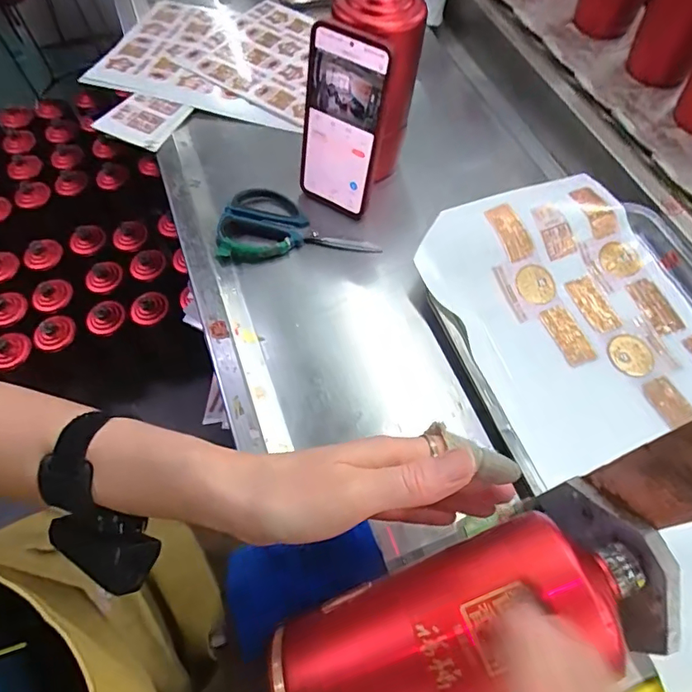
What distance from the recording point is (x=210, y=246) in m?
0.49

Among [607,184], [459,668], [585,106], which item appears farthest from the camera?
[585,106]

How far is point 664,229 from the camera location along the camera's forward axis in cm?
49.0

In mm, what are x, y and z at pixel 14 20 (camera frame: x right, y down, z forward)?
(-948, -932, 1384)

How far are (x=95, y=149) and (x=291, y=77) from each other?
710 mm

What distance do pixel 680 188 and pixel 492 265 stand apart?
0.770 ft

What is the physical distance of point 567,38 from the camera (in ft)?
2.14

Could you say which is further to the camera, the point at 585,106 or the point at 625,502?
the point at 585,106

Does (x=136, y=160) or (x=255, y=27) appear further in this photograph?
(x=136, y=160)

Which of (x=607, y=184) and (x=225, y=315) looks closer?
(x=225, y=315)

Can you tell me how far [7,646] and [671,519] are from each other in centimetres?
31.0

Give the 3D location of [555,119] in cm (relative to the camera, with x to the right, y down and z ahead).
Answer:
(24.2, -26.2, 55.8)

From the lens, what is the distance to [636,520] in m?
0.26

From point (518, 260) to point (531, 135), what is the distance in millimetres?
199

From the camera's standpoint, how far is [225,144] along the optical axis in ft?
1.84

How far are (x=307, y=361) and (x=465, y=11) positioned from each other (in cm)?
60.4

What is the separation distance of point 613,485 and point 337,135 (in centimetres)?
38.1

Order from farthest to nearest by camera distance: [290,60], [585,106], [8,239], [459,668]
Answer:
[8,239] > [290,60] > [585,106] > [459,668]

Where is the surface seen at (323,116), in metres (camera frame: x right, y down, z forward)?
(-0.022, -0.219, 0.462)

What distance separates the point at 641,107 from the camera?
0.59 meters

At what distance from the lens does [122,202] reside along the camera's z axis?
3.617 ft

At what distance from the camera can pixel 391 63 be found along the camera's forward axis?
412 mm

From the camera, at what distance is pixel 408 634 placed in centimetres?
24.7
